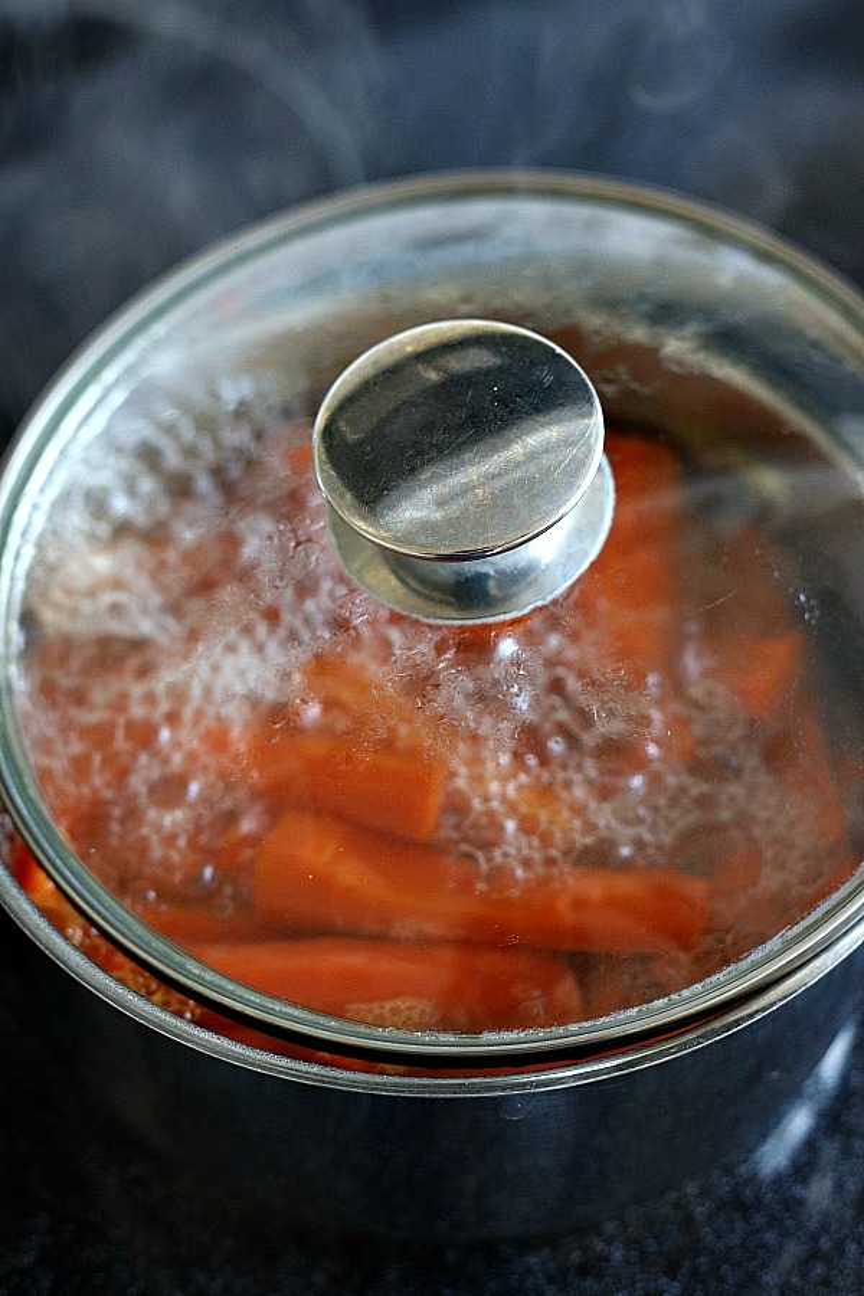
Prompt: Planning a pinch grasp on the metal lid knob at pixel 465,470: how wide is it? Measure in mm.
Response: 49 millimeters

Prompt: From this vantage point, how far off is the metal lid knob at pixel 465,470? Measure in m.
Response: 0.332 meters

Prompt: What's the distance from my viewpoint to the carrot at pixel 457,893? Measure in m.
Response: 0.340 meters

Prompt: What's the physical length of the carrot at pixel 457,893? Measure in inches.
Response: 3.0 inches

